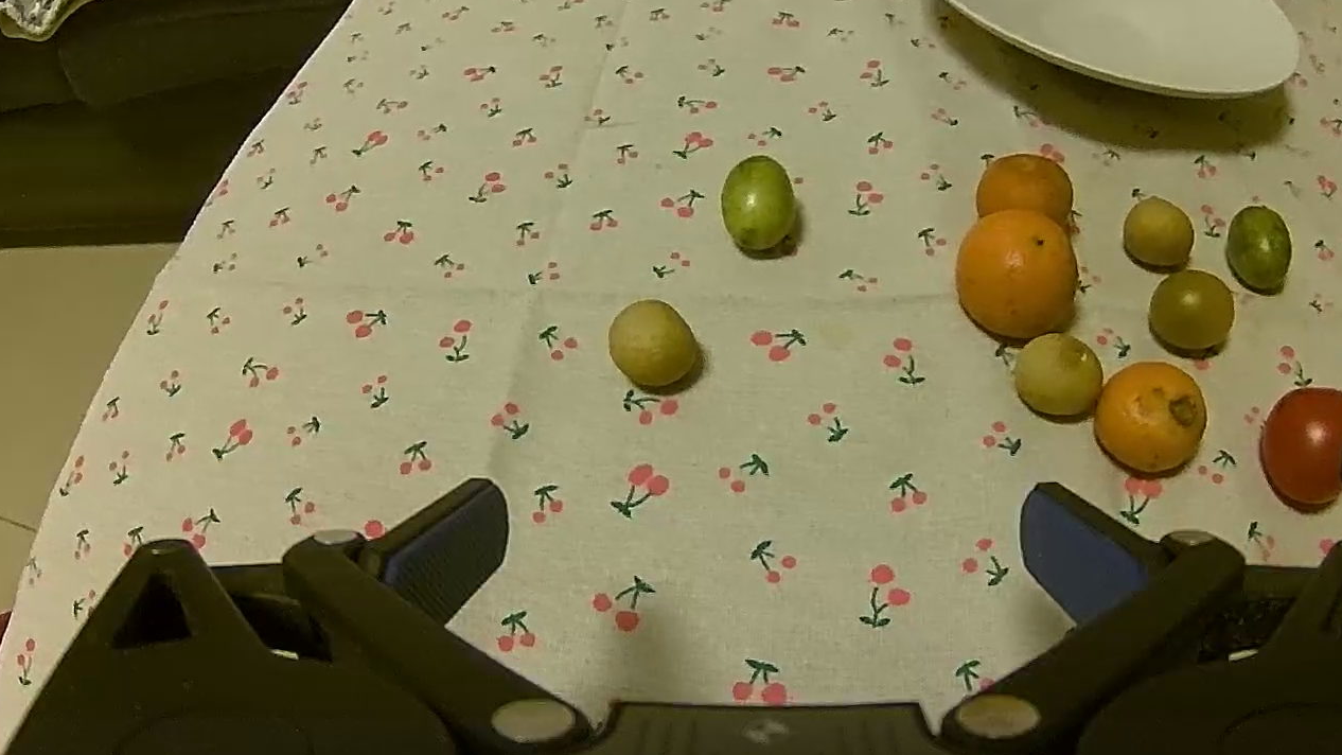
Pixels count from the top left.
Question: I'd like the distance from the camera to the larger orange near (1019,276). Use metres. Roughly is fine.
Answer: Close to 0.24 m.

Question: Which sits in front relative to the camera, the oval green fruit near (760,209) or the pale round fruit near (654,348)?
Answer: The pale round fruit is closer.

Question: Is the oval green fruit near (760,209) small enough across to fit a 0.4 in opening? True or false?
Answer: False

